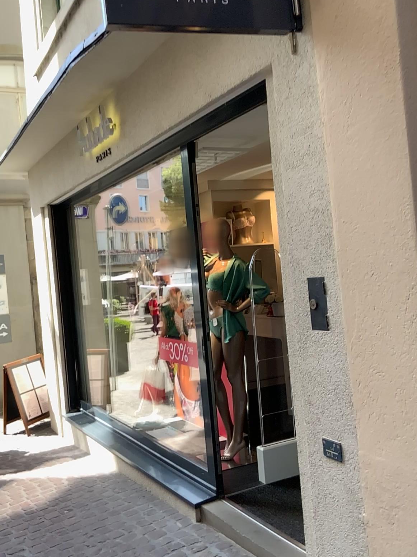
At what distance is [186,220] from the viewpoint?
3.62m

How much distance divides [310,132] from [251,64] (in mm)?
556

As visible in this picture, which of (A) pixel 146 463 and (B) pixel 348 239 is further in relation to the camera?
(A) pixel 146 463

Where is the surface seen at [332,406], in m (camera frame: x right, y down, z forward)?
(0.48, 0.49, 2.23)

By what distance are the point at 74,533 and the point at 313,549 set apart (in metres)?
1.70

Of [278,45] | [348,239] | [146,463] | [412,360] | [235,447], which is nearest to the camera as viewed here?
[412,360]

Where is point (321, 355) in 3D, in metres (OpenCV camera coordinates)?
(0.44, 0.30, 2.27)

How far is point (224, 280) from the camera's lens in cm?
411

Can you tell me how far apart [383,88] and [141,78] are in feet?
6.99

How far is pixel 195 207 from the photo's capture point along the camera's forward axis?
3669 mm

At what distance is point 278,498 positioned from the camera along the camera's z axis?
3.41m

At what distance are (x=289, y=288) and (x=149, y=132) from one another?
166cm

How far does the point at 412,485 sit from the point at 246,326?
2346 mm

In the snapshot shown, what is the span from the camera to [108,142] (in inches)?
158

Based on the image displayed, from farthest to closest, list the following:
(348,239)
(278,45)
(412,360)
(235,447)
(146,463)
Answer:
1. (146,463)
2. (235,447)
3. (278,45)
4. (348,239)
5. (412,360)

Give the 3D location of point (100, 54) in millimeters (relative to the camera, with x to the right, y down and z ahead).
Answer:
(-603, -1257, 3197)

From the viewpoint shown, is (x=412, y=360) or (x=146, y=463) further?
(x=146, y=463)

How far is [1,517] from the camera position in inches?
153

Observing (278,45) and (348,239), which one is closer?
(348,239)

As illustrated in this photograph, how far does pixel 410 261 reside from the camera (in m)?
1.80

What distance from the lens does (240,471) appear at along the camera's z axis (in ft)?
12.5

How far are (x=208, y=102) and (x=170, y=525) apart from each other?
7.93 ft

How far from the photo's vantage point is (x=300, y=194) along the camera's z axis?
90.5 inches
